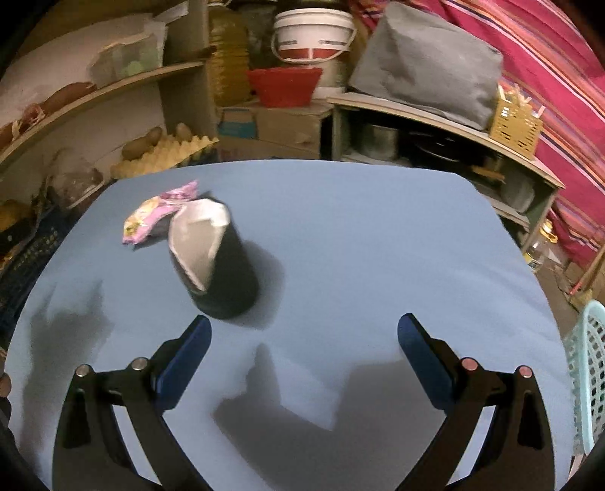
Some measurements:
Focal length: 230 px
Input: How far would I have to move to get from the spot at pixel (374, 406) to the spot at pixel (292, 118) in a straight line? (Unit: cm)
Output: 59.8 cm
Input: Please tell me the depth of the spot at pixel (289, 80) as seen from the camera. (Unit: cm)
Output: 51.9 cm
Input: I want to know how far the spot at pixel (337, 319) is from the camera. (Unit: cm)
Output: 17.0 cm
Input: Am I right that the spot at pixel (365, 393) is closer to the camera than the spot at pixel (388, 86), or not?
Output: yes
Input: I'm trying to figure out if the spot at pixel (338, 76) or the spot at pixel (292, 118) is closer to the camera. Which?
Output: the spot at pixel (292, 118)
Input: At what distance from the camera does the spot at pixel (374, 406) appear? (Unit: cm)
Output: 12.0 cm
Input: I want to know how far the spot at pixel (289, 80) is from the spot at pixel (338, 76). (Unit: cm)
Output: 27.7 cm
